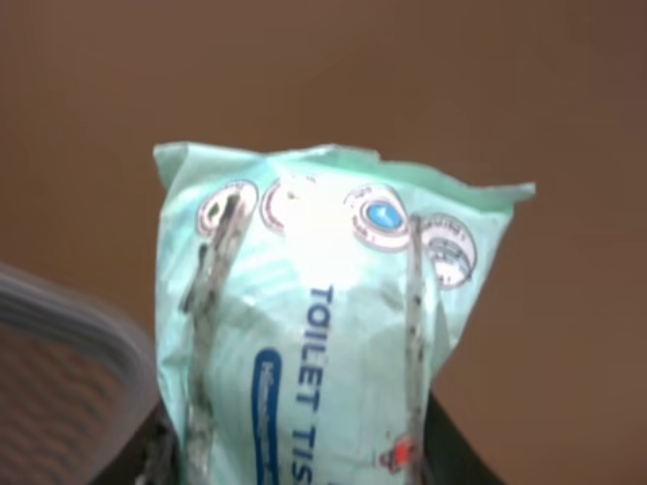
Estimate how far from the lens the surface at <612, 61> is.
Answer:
44.1 centimeters from the camera.
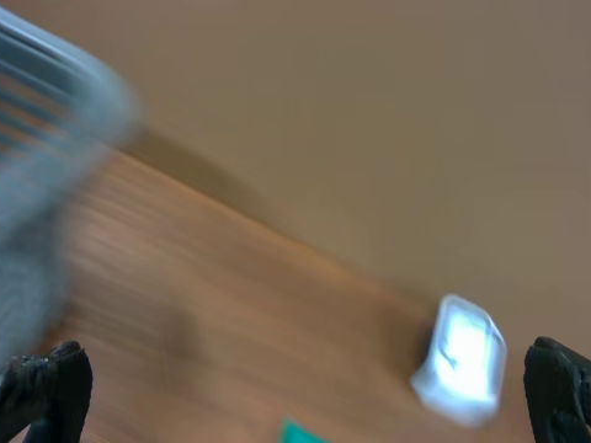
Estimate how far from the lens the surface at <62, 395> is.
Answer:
7.9 centimeters from the camera.
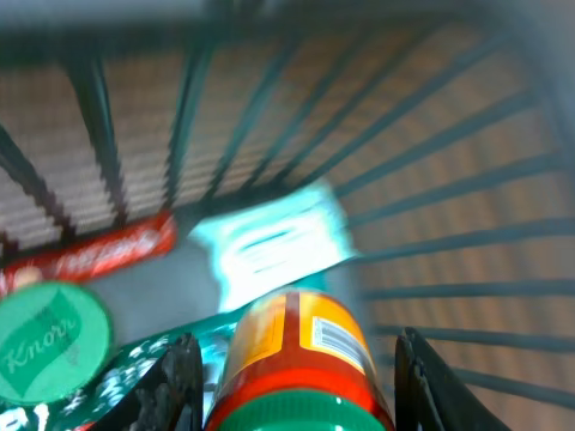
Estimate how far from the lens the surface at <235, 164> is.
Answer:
27.4 centimeters from the camera.
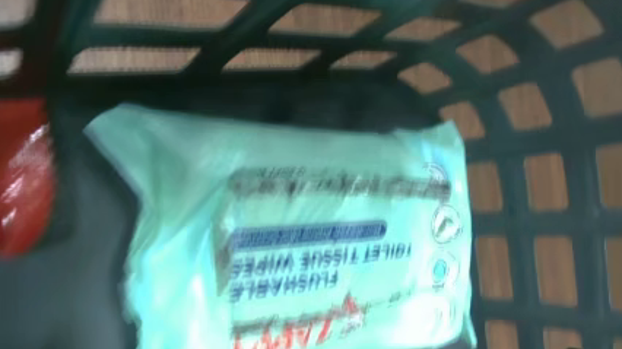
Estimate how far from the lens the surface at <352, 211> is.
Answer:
14.0 centimeters from the camera.
